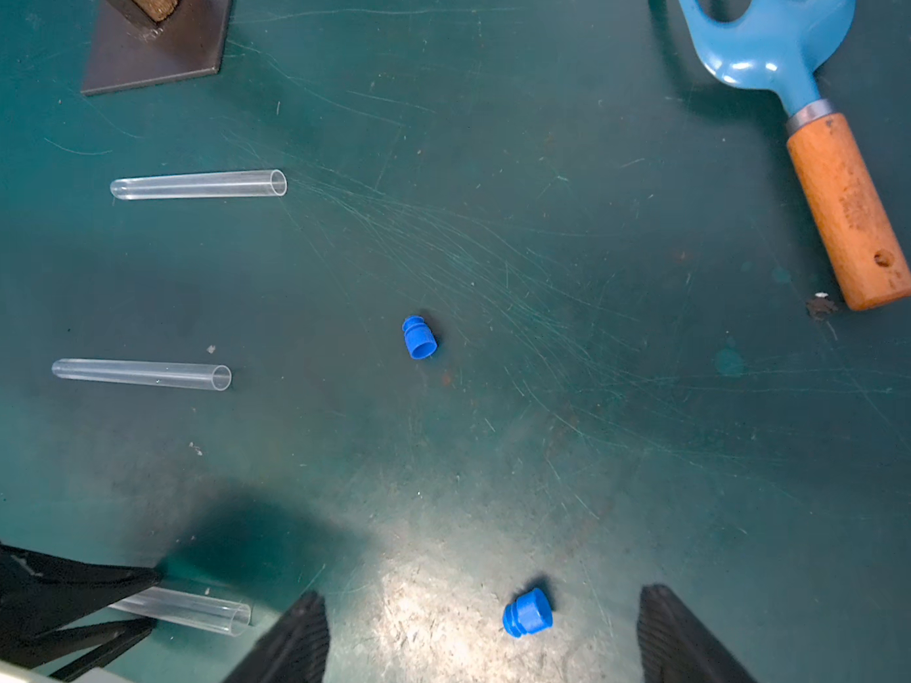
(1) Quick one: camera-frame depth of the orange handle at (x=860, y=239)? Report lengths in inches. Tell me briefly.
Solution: The orange handle at (x=860, y=239) sits 7.4 in from the camera.
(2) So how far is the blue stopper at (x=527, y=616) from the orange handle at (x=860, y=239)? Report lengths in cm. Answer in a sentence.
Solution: As the crow flies, the blue stopper at (x=527, y=616) to the orange handle at (x=860, y=239) is 21.2 cm.
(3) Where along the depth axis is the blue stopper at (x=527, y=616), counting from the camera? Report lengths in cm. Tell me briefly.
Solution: The depth of the blue stopper at (x=527, y=616) is 20.5 cm.
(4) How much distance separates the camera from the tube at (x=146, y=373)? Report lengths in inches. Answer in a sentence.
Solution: The tube at (x=146, y=373) appears at a camera distance of 11.9 in.
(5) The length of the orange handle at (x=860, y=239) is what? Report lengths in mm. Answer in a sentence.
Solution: In the real world, the longest dimension of the orange handle at (x=860, y=239) is about 82 mm.
